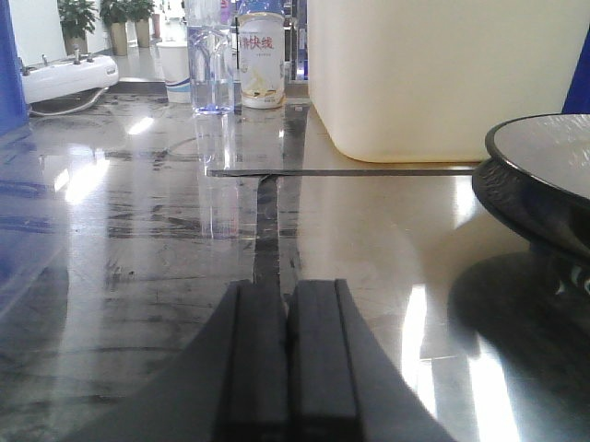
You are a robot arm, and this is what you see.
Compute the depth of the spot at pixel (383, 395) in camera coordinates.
0.071 m.

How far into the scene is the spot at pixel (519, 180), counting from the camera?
The camera is 0.236 m from the spot at pixel (519, 180).

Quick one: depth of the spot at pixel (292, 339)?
About 0.088 m from the camera.

